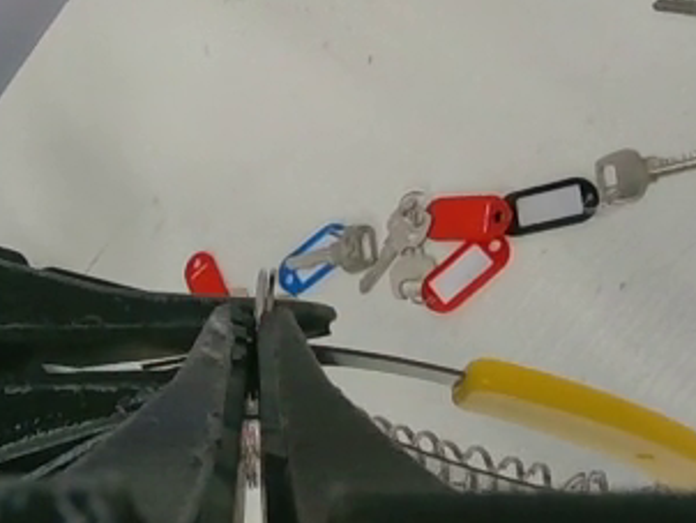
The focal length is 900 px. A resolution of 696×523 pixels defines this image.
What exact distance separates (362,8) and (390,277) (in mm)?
167

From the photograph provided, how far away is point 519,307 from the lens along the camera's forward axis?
41.7 cm

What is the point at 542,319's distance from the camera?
410 millimetres

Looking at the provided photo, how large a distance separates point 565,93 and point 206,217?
0.723ft

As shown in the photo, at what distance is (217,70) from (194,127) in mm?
41

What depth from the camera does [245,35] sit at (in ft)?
1.845

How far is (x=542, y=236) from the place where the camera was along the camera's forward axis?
421mm

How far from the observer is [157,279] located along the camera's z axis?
54.1 cm

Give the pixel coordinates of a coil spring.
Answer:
(492, 464)

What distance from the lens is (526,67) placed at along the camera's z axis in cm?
45.0

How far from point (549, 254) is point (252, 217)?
17.8 cm

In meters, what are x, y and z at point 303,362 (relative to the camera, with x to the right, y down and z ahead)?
(-0.006, 0.013, 0.116)

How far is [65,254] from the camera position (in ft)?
1.951

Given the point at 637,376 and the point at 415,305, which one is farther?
the point at 415,305

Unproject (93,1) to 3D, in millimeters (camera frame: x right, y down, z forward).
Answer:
(-194, -199, 662)

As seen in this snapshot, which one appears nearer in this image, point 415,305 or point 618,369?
point 618,369

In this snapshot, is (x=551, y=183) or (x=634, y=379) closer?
(x=634, y=379)

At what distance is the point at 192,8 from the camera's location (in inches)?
23.52

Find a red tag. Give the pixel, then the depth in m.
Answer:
(203, 273), 0.517 m
